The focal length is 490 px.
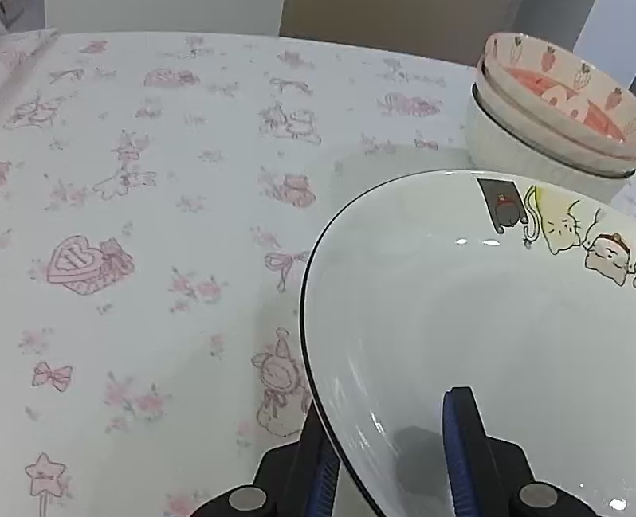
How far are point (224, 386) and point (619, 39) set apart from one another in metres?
1.395

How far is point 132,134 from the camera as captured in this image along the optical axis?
0.996ft

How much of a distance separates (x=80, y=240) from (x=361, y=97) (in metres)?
0.246

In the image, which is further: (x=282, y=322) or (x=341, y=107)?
(x=341, y=107)

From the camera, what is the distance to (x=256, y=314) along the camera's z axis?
0.716 ft

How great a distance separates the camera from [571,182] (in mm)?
243

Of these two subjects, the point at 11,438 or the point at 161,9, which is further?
the point at 161,9

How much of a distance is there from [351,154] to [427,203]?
0.463ft

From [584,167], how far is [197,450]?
0.776 ft

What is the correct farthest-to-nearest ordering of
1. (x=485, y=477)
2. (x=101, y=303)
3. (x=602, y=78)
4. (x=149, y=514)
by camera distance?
1. (x=602, y=78)
2. (x=101, y=303)
3. (x=149, y=514)
4. (x=485, y=477)

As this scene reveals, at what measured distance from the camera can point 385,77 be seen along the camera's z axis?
16.37 inches

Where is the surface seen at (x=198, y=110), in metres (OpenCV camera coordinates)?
(-0.087, -0.105, 0.332)

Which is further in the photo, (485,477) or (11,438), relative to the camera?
(11,438)

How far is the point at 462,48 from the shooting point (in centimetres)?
107.6

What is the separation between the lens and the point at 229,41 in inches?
16.82

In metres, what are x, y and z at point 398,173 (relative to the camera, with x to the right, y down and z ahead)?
(0.052, -0.056, 0.313)

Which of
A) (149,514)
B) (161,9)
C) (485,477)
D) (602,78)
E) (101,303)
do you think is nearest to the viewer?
(485,477)

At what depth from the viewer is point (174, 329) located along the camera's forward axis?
20.6cm

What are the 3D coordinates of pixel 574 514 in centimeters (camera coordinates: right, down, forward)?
(4.0, 4.2, 6.3)

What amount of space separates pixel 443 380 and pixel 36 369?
0.166m

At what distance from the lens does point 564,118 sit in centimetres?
21.9

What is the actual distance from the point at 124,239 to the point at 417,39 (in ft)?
3.367

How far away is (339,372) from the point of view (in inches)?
5.16
